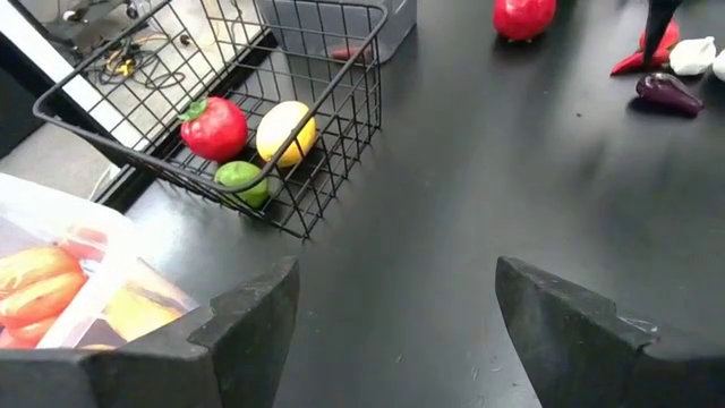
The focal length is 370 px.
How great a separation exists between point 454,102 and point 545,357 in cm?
37.4

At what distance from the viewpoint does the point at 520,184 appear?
0.341 m

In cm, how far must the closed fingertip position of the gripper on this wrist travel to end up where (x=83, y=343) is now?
18.4

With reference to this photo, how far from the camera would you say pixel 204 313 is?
0.070 meters

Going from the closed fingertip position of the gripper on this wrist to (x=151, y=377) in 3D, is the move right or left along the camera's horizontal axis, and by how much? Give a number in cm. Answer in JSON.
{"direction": "left", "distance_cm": 3.6}

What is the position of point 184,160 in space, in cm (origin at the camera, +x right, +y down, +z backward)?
(-22.3, -5.8, -44.9)

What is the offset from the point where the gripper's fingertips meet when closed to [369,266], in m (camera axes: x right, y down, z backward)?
(-0.006, 0.033, -0.214)

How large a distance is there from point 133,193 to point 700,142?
0.591 meters

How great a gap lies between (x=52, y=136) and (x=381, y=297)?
2.658m

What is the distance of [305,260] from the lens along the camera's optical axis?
34.0 cm

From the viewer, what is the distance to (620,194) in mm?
316

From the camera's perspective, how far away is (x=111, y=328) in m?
0.203

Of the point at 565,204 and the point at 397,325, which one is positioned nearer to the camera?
the point at 397,325

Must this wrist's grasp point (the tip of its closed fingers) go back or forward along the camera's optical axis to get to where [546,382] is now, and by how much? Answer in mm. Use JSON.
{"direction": "back", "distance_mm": 28}

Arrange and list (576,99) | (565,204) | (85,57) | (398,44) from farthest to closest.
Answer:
1. (85,57)
2. (398,44)
3. (576,99)
4. (565,204)

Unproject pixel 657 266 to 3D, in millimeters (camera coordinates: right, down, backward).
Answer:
(223, 46, -278)

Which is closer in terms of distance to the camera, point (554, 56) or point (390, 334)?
point (390, 334)

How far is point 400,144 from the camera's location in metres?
0.397

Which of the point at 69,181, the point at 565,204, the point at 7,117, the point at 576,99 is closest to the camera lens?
the point at 565,204

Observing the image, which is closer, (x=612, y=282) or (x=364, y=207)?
(x=612, y=282)

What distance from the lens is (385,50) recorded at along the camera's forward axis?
1.534 ft

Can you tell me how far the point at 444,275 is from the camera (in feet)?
1.005

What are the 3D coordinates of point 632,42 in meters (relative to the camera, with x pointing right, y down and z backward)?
(0.305, -0.188, -0.415)

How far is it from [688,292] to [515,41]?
33.3cm

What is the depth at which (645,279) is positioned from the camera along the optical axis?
0.274 m

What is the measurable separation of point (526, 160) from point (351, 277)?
0.201 m

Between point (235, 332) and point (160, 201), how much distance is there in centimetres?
41.5
